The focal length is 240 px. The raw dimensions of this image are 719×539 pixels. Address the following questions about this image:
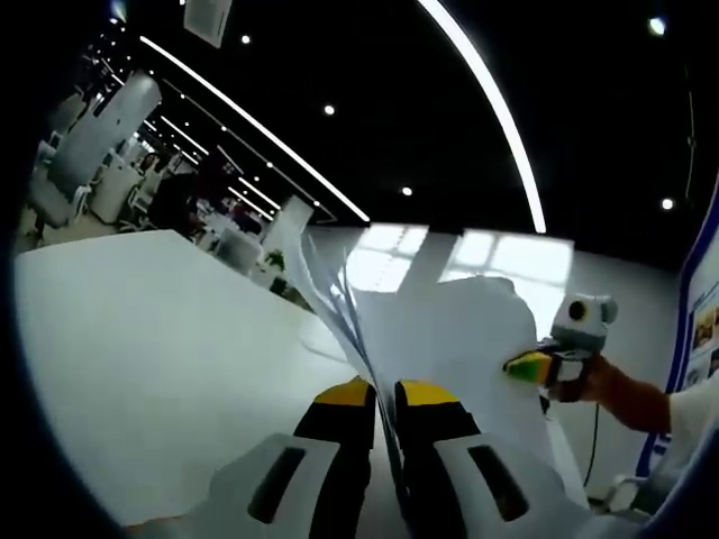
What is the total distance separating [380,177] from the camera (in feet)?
12.72

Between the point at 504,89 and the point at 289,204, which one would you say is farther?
the point at 289,204

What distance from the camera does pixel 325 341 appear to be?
2.032 feet

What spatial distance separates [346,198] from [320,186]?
1.38 meters

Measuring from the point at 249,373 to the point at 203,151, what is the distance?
23.398ft

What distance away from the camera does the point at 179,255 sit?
0.42 meters

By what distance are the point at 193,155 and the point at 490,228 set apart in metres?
7.20

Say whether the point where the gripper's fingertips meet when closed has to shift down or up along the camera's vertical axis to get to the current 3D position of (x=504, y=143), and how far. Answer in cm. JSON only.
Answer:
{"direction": "up", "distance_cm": 143.4}

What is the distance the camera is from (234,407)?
136mm

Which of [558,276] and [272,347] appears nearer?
[272,347]

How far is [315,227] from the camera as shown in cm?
713.3

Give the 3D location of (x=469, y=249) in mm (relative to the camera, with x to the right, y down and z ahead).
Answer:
(1280, -301, 3261)

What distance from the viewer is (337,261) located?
17.423 ft

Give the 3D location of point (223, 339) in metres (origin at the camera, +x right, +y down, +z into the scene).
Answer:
(-0.195, 0.085, 0.237)

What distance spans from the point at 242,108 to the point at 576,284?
5320 mm

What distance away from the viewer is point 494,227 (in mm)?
3157

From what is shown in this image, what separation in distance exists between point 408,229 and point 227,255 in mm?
3191

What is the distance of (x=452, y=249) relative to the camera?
11.360 ft

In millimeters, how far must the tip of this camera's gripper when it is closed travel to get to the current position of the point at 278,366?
213

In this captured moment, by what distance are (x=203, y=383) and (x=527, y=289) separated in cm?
296.2

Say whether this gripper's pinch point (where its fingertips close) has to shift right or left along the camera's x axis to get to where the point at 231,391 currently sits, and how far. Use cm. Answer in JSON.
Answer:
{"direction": "left", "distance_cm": 12.5}

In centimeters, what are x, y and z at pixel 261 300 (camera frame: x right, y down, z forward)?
(-35.7, 8.9, 64.2)

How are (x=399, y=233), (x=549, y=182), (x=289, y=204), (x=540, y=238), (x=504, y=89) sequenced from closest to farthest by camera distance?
(x=504, y=89), (x=549, y=182), (x=540, y=238), (x=399, y=233), (x=289, y=204)

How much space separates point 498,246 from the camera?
2969 millimetres

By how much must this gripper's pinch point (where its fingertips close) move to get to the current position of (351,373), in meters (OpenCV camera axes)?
(-0.057, 0.156, 0.319)

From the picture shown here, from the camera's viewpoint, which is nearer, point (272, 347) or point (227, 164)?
point (272, 347)

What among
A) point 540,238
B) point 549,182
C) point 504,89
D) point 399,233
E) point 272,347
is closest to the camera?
point 272,347
